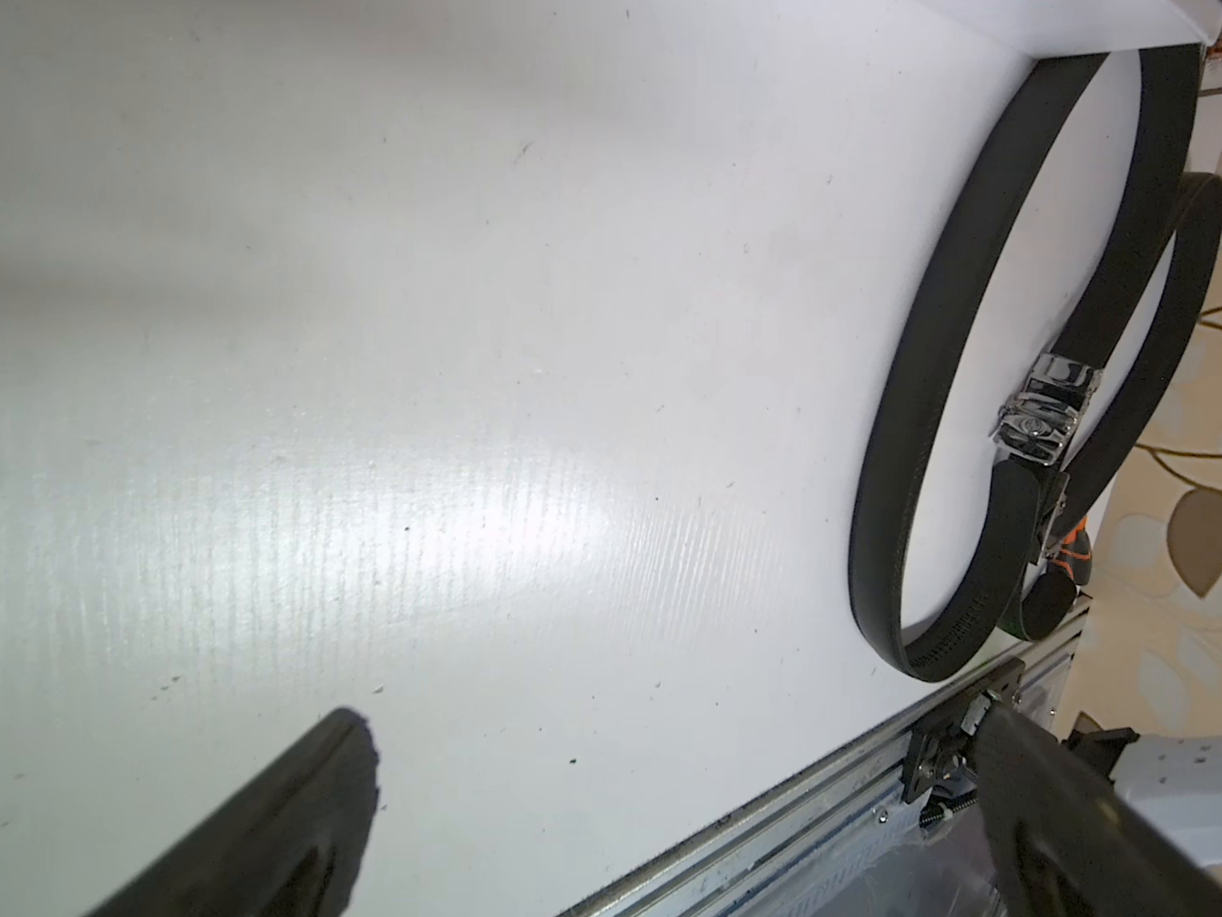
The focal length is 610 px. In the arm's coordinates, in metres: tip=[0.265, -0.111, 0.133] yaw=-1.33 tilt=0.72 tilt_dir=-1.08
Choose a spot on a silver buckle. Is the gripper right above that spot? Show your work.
Silver buckle: pixel (1036, 410)
Spot straight below the gripper: (420, 479)
Gap right in the image: about 0.399 m
Gap up in the image: about -0.061 m (measured in the arm's xy plane; from this camera angle, the point appears above the landing spot)
Image right, in the arm's axes = (cos(yaw), sin(yaw)) = (cos(-1.33), sin(-1.33)) = (0.238, -0.971)
Image up, in the arm's axes = (-sin(yaw), cos(yaw)) = (0.971, 0.238)
Move = gap right * image right + gap up * image up = 0.399 * (0.238, -0.971) + (-0.061) * (0.971, 0.238) = (0.036, -0.402) m
New position = tip + move = (0.265, -0.111) + (0.036, -0.402) = (0.301, -0.513) m
Distance to move = sqrt(0.036^2 + (-0.402)^2) = 0.404 m
Lined up (within 0.02 m)? 0.404 >= 0.02, so no
